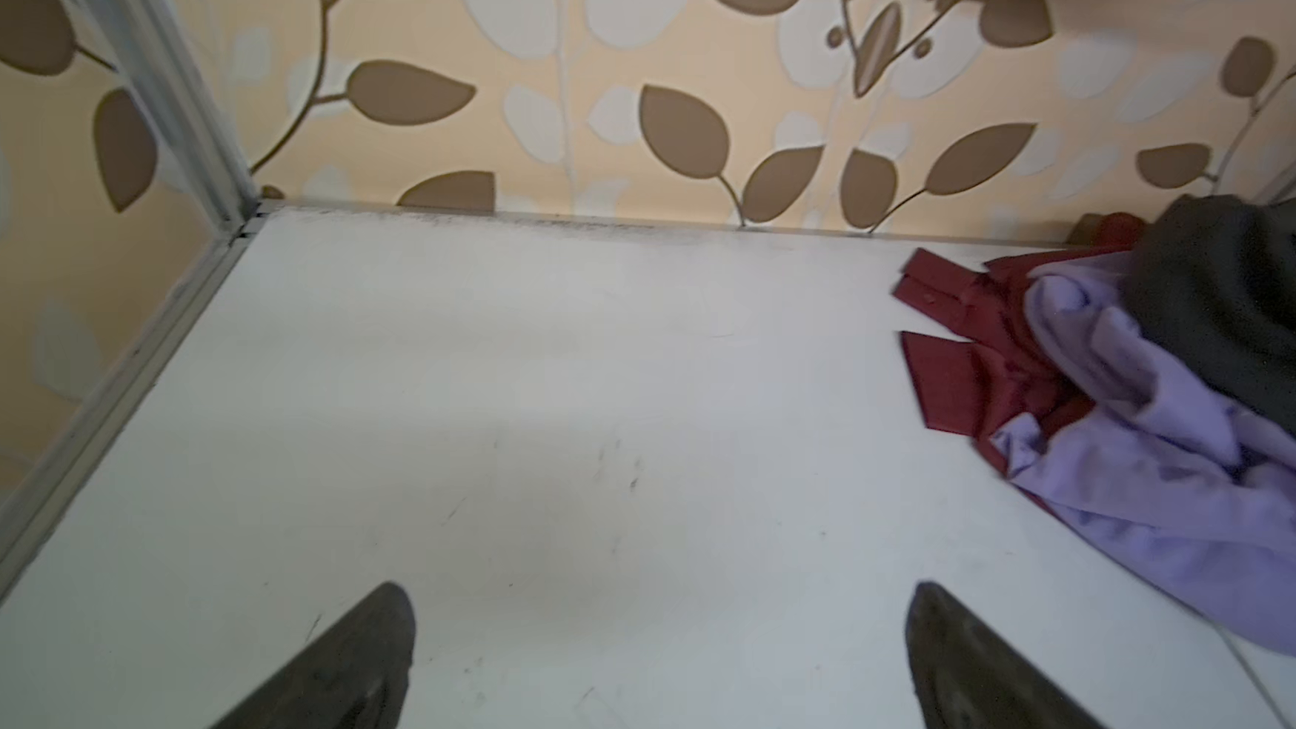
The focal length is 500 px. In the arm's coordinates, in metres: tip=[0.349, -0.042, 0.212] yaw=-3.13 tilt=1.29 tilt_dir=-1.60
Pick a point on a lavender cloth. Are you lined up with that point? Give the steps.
Lavender cloth: at (1174, 479)
Going straight down, the gripper lands: below the image
Gap right in the image: about 0.371 m
Gap up in the image: about 0.138 m
Image right, in the arm's axes = (cos(yaw), sin(yaw)) = (cos(-3.13), sin(-3.13)) = (-1.000, -0.012)
Image up, in the arm's axes = (-sin(yaw), cos(yaw)) = (0.012, -1.000)
Move = gap right * image right + gap up * image up = 0.371 * (-1.000, -0.012) + 0.138 * (0.012, -1.000) = (-0.369, -0.142) m
Goal = tip + move = (0.349, -0.042) + (-0.369, -0.142) = (-0.020, -0.184) m
Distance to move = sqrt((-0.369)^2 + (-0.142)^2) = 0.395 m
Lined up (within 0.02 m)? 0.395 >= 0.02, so no
